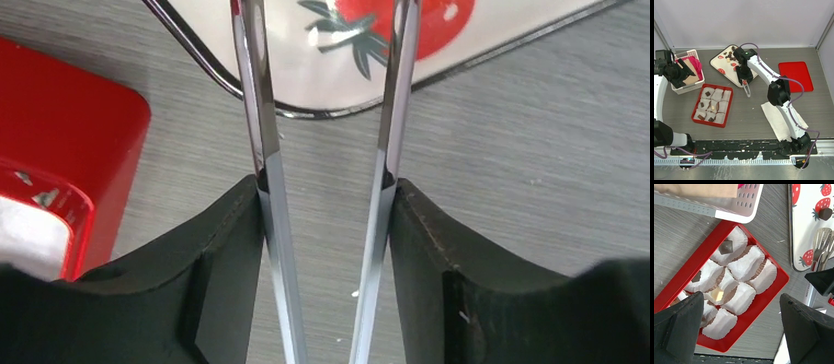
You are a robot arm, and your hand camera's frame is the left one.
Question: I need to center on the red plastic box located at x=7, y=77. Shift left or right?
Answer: left

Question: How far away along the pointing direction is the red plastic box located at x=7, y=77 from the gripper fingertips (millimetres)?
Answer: 44 millimetres

